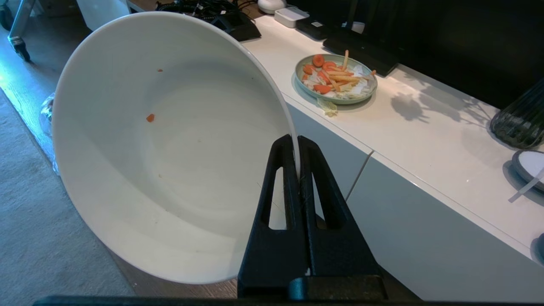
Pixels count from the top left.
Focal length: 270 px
[request] Depth reading at the spot at pixel <21, 202>? Use a full sentence.
[reply] The spot at pixel <21, 202> has a depth from the camera of 83.8 cm.
[request] Could you check which is nearer to the camera, the spot at pixel <403, 167> or the spot at pixel <47, 195>? Use a full sentence.
[reply] Comparing how far the spot at pixel <403, 167> and the spot at pixel <47, 195> are from the camera, the nearer is the spot at pixel <403, 167>.
[request] Which one is farther, camera-wise: the spot at pixel <292, 97> or the spot at pixel <524, 282>? Use a full sentence.
[reply] Between the spot at pixel <292, 97> and the spot at pixel <524, 282>, the greater distance from the camera belongs to the spot at pixel <292, 97>.
[request] Length of the straight line joining the spot at pixel <524, 282> and the spot at pixel <516, 116>? Use a full sentence.
[reply] The segment joining the spot at pixel <524, 282> and the spot at pixel <516, 116> has a length of 33.0 cm.
